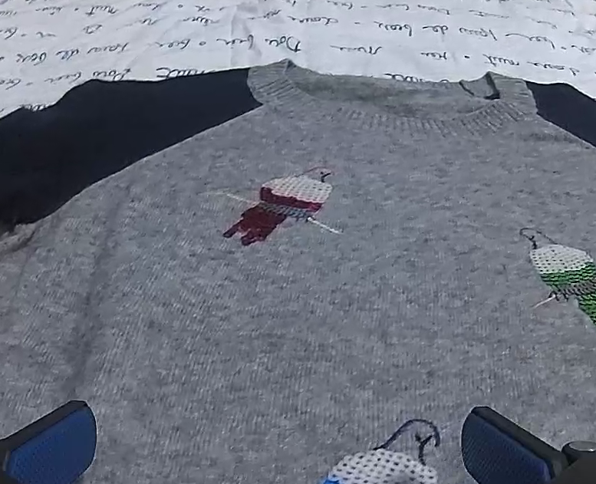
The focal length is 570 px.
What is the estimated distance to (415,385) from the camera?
199 millimetres

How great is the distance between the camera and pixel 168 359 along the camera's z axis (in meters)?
0.20

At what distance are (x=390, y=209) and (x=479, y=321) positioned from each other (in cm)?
8.3

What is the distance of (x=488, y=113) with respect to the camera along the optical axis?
14.17 inches

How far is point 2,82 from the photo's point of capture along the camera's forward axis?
0.43 meters

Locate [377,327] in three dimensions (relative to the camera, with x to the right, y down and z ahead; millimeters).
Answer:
(31, 33, 220)

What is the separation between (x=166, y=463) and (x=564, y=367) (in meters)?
0.15

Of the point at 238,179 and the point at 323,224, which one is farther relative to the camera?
the point at 238,179

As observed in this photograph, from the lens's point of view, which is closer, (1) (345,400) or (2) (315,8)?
(1) (345,400)

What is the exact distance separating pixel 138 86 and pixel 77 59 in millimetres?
129

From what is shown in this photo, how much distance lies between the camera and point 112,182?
0.30 m

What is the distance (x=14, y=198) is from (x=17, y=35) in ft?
1.17

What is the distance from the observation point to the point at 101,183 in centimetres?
29.3

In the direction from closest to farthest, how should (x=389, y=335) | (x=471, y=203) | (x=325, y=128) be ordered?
(x=389, y=335) < (x=471, y=203) < (x=325, y=128)

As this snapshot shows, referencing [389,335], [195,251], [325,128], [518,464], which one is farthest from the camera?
[325,128]

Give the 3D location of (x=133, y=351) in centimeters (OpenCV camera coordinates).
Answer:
(-6.0, 4.0, 20.1)

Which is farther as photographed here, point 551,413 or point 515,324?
point 515,324

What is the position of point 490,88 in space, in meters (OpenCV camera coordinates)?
(0.145, -0.117, 0.404)

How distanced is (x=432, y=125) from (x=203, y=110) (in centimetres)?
14.6

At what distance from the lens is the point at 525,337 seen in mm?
216

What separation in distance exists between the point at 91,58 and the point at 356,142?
0.27 m

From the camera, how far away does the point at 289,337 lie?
214 mm

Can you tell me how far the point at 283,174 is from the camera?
12.07 inches
